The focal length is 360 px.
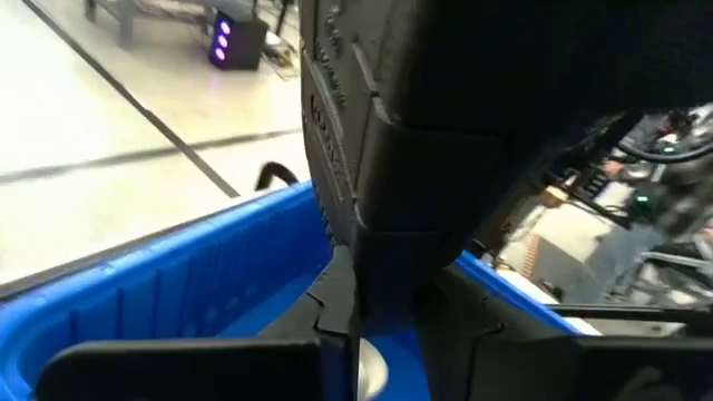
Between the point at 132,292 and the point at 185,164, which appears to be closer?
the point at 132,292

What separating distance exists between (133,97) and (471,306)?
9.795 ft

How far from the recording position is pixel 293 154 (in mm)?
2718

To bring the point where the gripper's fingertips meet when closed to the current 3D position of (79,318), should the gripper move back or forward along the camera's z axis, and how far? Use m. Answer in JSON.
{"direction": "forward", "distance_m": 0.145}

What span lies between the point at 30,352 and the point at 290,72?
423.8 centimetres

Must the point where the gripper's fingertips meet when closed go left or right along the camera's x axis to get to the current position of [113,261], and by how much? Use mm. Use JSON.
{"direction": "left", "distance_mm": 202}

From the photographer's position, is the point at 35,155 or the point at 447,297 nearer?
the point at 447,297

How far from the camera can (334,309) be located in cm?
6.7

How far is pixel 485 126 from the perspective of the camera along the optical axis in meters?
0.049

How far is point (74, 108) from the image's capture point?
2158mm

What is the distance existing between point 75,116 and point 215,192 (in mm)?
974

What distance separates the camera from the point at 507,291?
50.6 centimetres

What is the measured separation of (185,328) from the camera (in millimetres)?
397

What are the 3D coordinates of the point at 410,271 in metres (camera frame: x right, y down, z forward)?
(0.012, 0.015, 0.083)

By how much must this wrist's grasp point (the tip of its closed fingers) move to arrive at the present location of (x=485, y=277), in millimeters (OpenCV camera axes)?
(172, 88, 410)

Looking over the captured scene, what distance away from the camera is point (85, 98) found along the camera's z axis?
228.1 cm

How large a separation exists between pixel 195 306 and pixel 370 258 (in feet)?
1.226

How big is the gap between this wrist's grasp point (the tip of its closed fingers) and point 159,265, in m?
0.266

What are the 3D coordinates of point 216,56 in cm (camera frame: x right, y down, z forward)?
(-132.9, -137.5, 334.6)

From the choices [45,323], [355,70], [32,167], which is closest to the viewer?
[355,70]

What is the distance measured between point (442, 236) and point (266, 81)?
3.903m

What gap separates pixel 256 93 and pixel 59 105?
1.532 meters

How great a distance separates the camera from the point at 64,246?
4.749 feet

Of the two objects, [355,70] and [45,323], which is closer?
[355,70]

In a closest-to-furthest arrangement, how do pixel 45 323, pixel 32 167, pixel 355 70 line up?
pixel 355 70
pixel 45 323
pixel 32 167

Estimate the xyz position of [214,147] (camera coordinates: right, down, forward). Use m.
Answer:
(-0.964, -0.374, 2.399)

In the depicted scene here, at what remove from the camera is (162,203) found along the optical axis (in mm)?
1834
